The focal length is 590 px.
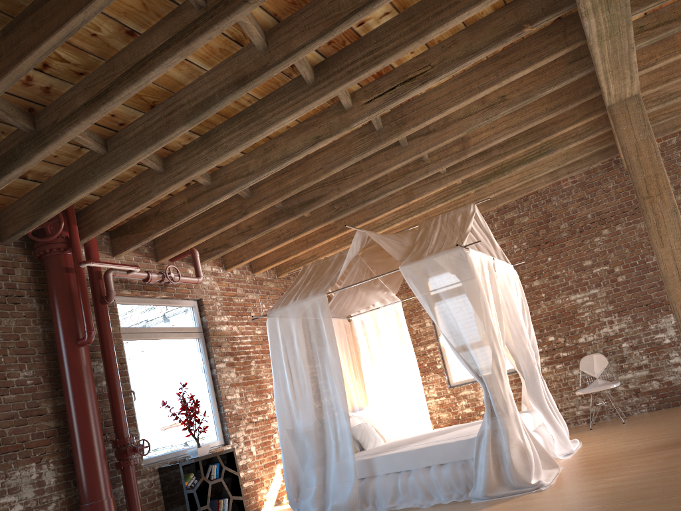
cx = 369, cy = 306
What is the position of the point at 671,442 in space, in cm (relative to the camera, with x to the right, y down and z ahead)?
(272, 123, 528)

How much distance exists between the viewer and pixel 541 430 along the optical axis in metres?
6.14

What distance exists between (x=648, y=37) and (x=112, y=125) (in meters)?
4.45

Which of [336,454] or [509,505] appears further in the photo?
[336,454]

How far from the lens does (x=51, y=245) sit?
5.24m

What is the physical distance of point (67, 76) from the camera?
12.4ft

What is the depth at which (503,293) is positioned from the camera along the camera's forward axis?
238 inches

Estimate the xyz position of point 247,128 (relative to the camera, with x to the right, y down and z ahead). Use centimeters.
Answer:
(-98, -142, 470)

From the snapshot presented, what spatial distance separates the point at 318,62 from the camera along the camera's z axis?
173 inches

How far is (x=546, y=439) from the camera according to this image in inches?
240

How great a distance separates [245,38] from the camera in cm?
392

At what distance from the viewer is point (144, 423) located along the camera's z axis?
6.08m

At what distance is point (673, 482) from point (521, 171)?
4866 millimetres

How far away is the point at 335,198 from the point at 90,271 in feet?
8.45

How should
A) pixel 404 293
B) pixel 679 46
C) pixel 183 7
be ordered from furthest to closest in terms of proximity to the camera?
pixel 404 293, pixel 679 46, pixel 183 7

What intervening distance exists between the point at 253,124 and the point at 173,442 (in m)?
3.56

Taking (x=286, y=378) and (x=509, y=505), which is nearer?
(x=509, y=505)

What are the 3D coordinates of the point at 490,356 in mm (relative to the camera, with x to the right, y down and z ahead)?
(1039, 429, 5036)

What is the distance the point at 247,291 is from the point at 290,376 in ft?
8.47

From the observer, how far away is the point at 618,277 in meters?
7.81

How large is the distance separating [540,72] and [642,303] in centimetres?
369

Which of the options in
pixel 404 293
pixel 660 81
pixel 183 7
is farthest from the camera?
pixel 404 293

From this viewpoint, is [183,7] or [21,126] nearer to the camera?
[183,7]
